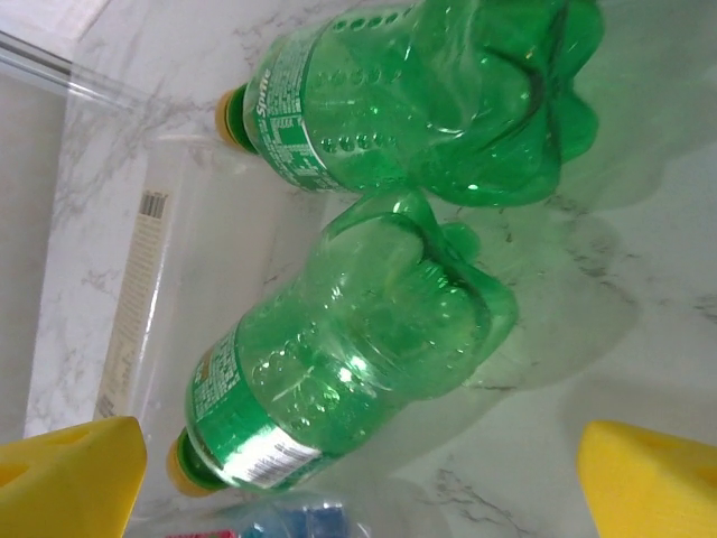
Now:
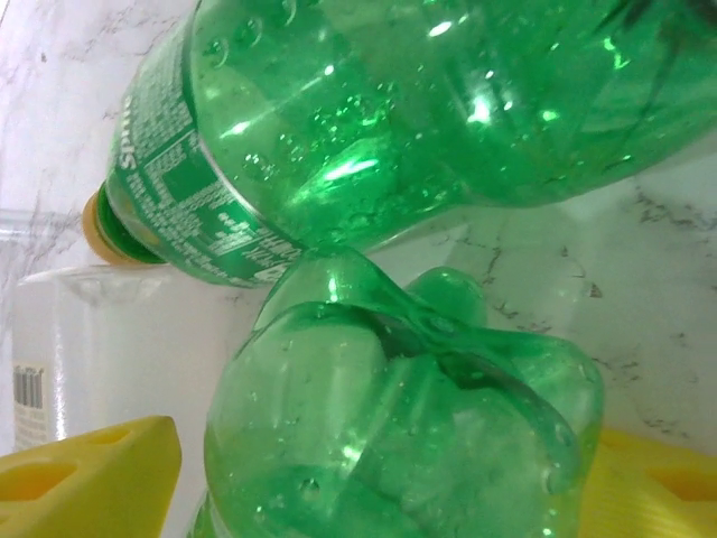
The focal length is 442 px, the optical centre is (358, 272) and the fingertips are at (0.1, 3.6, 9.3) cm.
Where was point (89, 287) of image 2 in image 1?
[205, 153]
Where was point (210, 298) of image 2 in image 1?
[277, 189]
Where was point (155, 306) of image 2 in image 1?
[238, 181]
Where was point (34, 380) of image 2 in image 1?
[159, 201]
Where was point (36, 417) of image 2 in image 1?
[155, 223]
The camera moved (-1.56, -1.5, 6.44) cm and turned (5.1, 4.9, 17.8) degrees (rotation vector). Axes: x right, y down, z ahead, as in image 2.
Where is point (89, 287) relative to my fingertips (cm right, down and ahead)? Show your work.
Match in image 1: (205, 153)
Lens distortion: small
Without the rotation = (205, 153) rotated by (-5.1, -4.9, -17.8) degrees = (140, 249)
Parallax in x = 140 - 89 = 51 px
Pixels from centre = 140 - 358 = -218 px
Depth = (focal length * move right - pixels from centre * move ahead) / parallax = (442 * (-1.56) - (-218) * 6.44) / 51 = (-689.52 - (-1403.92)) / 51 = 714.4 / 51 = 14.0 cm
Right of the camera = (x - centre x) * depth / focal length = (89 - 358) * 14.0 / 442 = -8.5 cm
Down from the camera = (y - centre y) * depth / focal length = (287 - 272) * 14.0 / 442 = 0.5 cm
Offset = (right, down, depth) - fingertips = (-8.5, 0.5, 14.0) - (0.1, 3.6, 9.3) = (-8.6, -3.1, 4.7) cm
If I closed now, would that point be between the fingertips? no
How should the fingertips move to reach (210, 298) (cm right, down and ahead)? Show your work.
Match in image 1: (277, 189)
Lens distortion: small
Without the rotation = (277, 189) rotated by (-5.1, -4.9, -17.8) degrees = (223, 262)
Parallax in y = 262 - 298 = -36 px
Pixels from centre = 262 - 272 = -10 px
Depth = (focal length * move down - pixels from centre * move ahead) / parallax = (442 * (-1.5) - (-10) * 6.44) / (-36) = (-663 - (-64.4)) / (-36) = -598.6 / (-36) = 16.6 cm
Right of the camera = (x - centre x) * depth / focal length = (210 - 358) * 16.6 / 442 = -5.6 cm
Down from the camera = (y - centre y) * depth / focal length = (298 - 272) * 16.6 / 442 = 1.0 cm
Offset = (right, down, depth) - fingertips = (-5.6, 1.0, 16.6) - (0.1, 3.6, 9.3) = (-5.7, -2.6, 7.3) cm
If I closed now, would that point be between the fingertips? no
